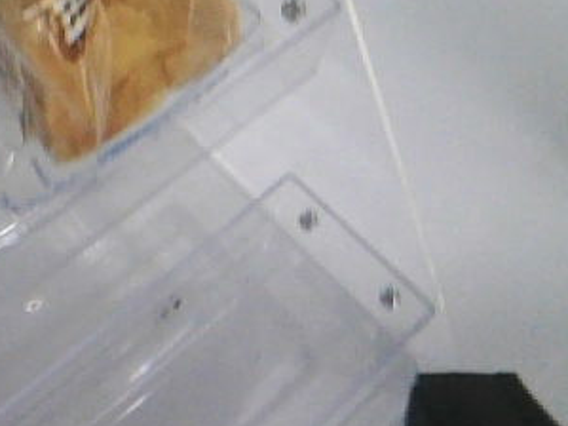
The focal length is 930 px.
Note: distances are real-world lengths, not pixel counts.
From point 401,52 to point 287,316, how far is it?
0.161 metres

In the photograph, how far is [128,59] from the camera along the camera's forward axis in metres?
0.266

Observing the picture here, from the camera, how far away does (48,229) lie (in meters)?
0.392

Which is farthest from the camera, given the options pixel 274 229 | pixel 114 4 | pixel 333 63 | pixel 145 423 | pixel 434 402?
pixel 333 63

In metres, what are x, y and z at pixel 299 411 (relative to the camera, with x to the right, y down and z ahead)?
(0.006, 0.078, 0.373)

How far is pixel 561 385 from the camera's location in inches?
15.77

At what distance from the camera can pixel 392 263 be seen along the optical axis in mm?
415

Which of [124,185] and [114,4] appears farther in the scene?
[124,185]

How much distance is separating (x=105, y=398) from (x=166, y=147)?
0.405 feet

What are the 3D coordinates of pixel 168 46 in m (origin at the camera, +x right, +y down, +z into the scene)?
(-0.035, -0.050, 0.278)

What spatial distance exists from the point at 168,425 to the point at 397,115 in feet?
0.625

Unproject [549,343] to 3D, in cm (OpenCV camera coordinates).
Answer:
(11.0, 5.4, 41.0)

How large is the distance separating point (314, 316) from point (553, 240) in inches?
4.65

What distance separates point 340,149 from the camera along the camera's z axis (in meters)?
0.442

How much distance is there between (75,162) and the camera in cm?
26.7

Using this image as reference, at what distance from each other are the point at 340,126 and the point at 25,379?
19.0 cm

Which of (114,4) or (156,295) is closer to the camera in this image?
(114,4)

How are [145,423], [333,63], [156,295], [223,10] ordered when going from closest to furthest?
[223,10], [145,423], [156,295], [333,63]

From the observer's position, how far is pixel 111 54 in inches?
10.17

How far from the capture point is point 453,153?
0.452 metres

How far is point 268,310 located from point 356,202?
69 millimetres

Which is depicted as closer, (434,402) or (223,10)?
(434,402)

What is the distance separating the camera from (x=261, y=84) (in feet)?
1.488
